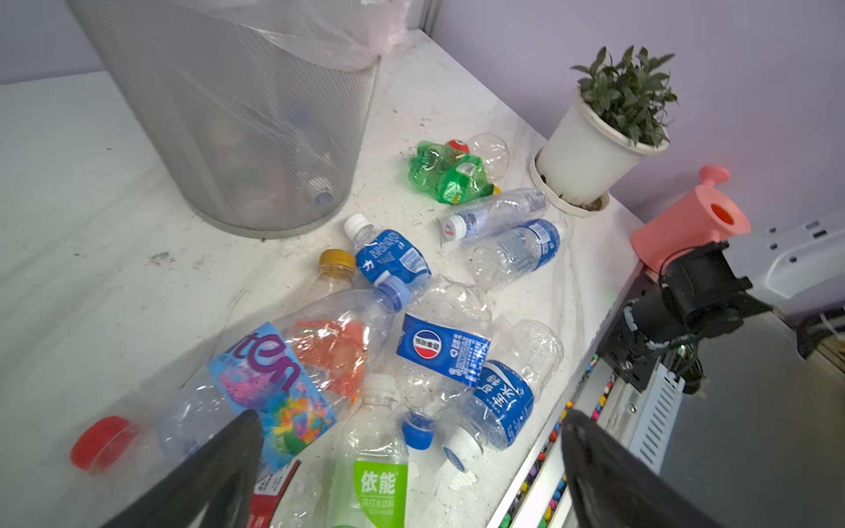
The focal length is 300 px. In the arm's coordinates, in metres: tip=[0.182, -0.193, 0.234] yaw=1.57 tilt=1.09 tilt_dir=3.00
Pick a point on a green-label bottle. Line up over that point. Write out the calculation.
Green-label bottle: pixel (377, 480)
Going straight down, the gripper lands at: (356, 459)
Offset right in the picture ≈ 0.017 m
Offset up in the picture ≈ -0.013 m
Picture right, in the arm's axes = (cos(yaw), sin(yaw)) = (cos(1.57), sin(1.57)) = (0.001, 1.000)
Picture up, in the arm's axes = (-sin(yaw), cos(yaw)) = (-1.000, 0.001)
Move = offset right · picture right + offset up · picture up = 0.017 · (0.001, 1.000) + (-0.013) · (-1.000, 0.001) = (0.013, 0.017) m
Target = tip + move = (0.182, -0.193) + (0.013, 0.017) = (0.195, -0.176) m
Length of the move = √(0.013² + 0.017²) = 0.021 m
Lined up before the move (within 0.02 m)? 0.021 ≥ 0.02, so no
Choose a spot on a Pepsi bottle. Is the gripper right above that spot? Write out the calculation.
Pepsi bottle: pixel (441, 350)
Going straight down, the gripper lands at: (356, 459)
Offset right in the picture ≈ 0.072 m
Offset up in the picture ≈ 0.082 m
Picture right, in the arm's axes = (cos(yaw), sin(yaw)) = (cos(1.57), sin(1.57)) = (0.001, 1.000)
Picture up, in the arm's axes = (-sin(yaw), cos(yaw)) = (-1.000, 0.001)
Move = offset right · picture right + offset up · picture up = 0.072 · (0.001, 1.000) + 0.082 · (-1.000, 0.001) = (-0.082, 0.072) m
Target = tip + move = (0.182, -0.193) + (-0.082, 0.072) = (0.100, -0.121) m
Length of the move = √((-0.082)² + 0.072²) = 0.109 m
Lined up (within 0.02 m)? 0.109 ≥ 0.02, so no
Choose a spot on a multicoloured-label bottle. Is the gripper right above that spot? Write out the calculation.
Multicoloured-label bottle: pixel (270, 379)
Going straight down, the gripper lands at: (356, 459)
Offset right in the picture ≈ -0.068 m
Offset up in the picture ≈ 0.042 m
Picture right, in the arm's axes = (cos(yaw), sin(yaw)) = (cos(1.57), sin(1.57)) = (0.001, 1.000)
Picture up, in the arm's axes = (-sin(yaw), cos(yaw)) = (-1.000, 0.001)
Move = offset right · picture right + offset up · picture up = -0.068 · (0.001, 1.000) + 0.042 · (-1.000, 0.001) = (-0.042, -0.068) m
Target = tip + move = (0.182, -0.193) + (-0.042, -0.068) = (0.140, -0.261) m
Length of the move = √((-0.042)² + (-0.068)²) = 0.080 m
Lined up (within 0.02 m)? 0.080 ≥ 0.02, so no
